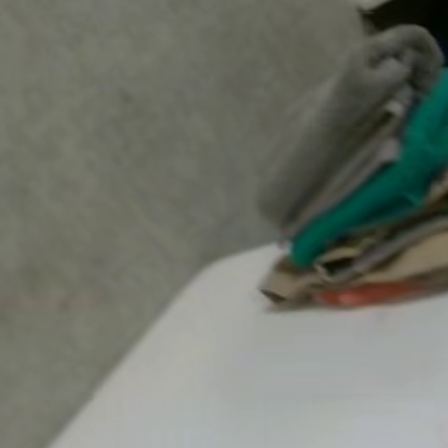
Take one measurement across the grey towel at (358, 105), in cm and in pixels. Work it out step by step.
Physical span: about 22.5 cm
Opposite edges: (259, 199), (432, 37)
Apparent span = sqrt((432 - 259)^2 + (199 - 37)^2) = 237 px
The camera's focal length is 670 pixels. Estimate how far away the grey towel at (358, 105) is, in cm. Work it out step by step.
Distance from the camera = focal length * physical span / apparent span = 670 * 22.5 / 237 = 63.6 cm
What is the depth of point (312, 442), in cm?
49.0
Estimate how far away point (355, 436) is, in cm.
47.1
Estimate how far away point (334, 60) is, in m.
1.554
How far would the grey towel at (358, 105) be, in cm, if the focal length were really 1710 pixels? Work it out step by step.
Distance from the camera = focal length * physical span / apparent span = 1710 * 22.5 / 237 = 162.3 cm
